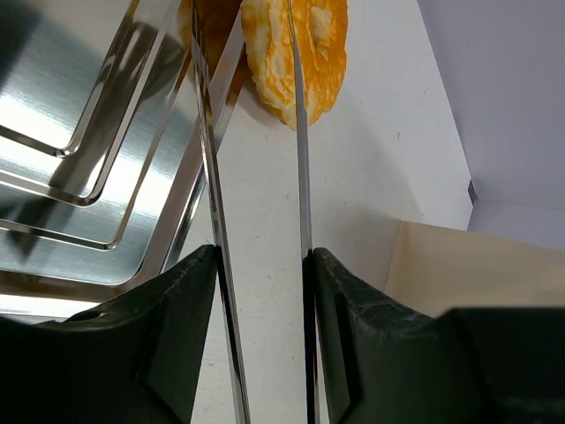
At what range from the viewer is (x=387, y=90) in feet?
1.526

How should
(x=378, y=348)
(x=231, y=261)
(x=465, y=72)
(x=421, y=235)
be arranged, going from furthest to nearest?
(x=465, y=72)
(x=421, y=235)
(x=231, y=261)
(x=378, y=348)

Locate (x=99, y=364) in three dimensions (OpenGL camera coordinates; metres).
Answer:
(-0.028, -0.024, -0.055)

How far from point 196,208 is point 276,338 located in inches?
7.32

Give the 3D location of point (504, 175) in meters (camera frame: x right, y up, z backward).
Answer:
(0.563, 0.099, -0.844)

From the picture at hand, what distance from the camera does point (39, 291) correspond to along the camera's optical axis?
7.57 inches

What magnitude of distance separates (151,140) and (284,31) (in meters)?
0.117

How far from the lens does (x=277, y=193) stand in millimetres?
334

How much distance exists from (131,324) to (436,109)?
2.197ft

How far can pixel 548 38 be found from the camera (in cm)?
47.6

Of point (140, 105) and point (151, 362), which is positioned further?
point (140, 105)

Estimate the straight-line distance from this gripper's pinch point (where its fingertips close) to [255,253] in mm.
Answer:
178

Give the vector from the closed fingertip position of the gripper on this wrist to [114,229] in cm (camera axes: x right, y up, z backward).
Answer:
(-9.7, 0.8, -7.0)

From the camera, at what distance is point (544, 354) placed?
3.1cm

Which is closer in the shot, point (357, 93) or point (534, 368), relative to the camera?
point (534, 368)

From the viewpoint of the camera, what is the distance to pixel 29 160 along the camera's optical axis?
0.593ft

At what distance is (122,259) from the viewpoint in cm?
22.6

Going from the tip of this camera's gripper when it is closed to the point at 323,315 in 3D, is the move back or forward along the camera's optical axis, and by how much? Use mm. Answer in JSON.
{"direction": "back", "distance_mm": 34}

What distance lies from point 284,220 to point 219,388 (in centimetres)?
16.9

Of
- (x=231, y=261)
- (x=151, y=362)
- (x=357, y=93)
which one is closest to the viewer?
(x=151, y=362)

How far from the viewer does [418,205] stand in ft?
2.063

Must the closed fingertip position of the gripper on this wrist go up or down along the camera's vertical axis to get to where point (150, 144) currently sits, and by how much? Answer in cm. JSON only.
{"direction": "up", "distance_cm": 6.4}

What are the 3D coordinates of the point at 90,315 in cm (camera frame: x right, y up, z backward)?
(-4.1, -2.2, -7.6)

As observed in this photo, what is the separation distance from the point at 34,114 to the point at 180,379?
0.533 ft

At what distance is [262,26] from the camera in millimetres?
230

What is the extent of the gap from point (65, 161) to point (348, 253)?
0.352 m

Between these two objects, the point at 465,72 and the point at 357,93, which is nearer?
the point at 357,93
